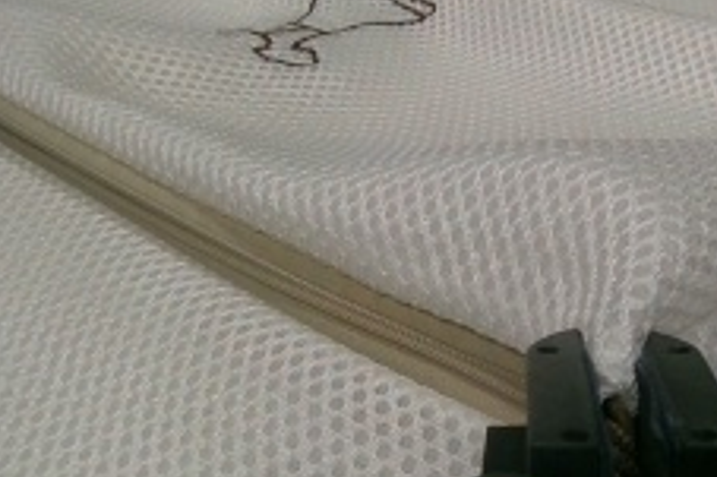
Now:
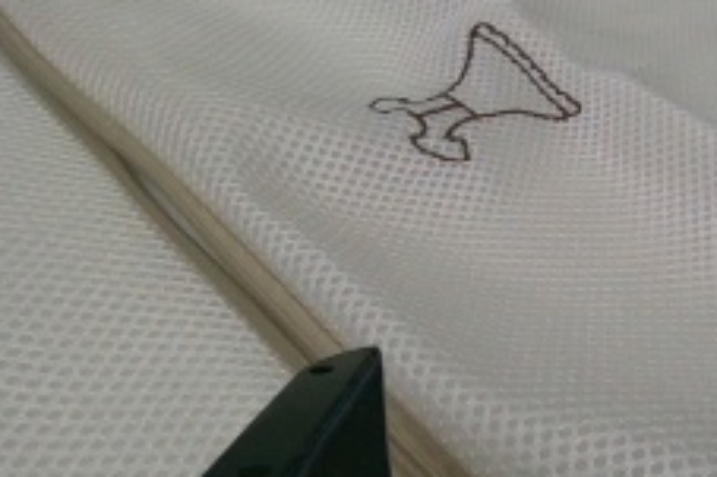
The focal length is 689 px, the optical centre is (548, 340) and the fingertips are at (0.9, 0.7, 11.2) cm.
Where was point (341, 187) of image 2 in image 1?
[169, 81]
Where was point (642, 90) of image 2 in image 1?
out of view
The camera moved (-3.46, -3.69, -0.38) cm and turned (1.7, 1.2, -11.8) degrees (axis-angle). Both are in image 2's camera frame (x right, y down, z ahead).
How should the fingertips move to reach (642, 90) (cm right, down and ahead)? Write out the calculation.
Same point in image 1: out of view, so can't triangulate
Estimated depth ≈ 26.8 cm
Right of the camera = (x − centre x) × depth / focal length = (642 − 548) × 26.8 / 689 = 3.7 cm
Down from the camera = (y − centre y) × depth / focal length = (90 − 340) × 26.8 / 689 = -9.7 cm
From the fingertips = (right, down, depth) − fingertips = (3.7, -9.7, 26.8) − (0.9, 0.7, 11.2) = (2.8, -10.4, 15.6) cm
Between the fingers? no
